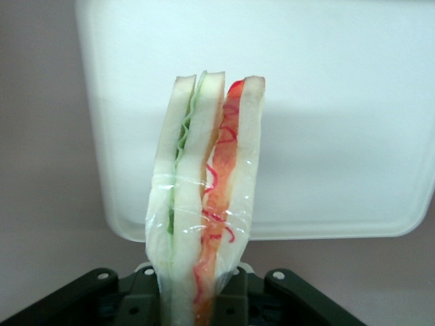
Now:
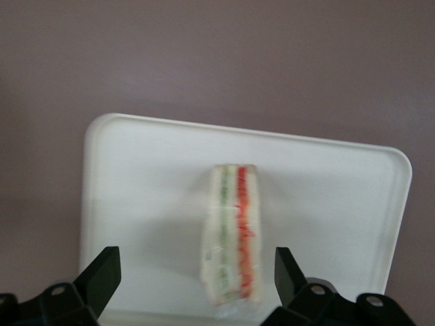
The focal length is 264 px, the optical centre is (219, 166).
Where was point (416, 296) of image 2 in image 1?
out of view
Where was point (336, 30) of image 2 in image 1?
out of view
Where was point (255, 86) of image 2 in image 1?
out of view
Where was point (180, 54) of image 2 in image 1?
out of view
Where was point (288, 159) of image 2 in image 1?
[333, 23]
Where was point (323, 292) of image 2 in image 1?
on the gripper
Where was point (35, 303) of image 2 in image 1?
on the gripper
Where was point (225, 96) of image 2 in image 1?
out of view
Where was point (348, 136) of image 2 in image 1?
out of view
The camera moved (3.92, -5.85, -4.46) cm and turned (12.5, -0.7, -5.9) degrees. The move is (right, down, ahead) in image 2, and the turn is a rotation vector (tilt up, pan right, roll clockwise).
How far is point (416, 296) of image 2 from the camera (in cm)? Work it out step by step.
Same point in image 1: out of view, so can't triangulate
Estimated depth ~ 34.0 cm
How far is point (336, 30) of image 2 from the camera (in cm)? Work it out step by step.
Same point in image 1: out of view, so can't triangulate
Estimated depth ~ 29.1 cm
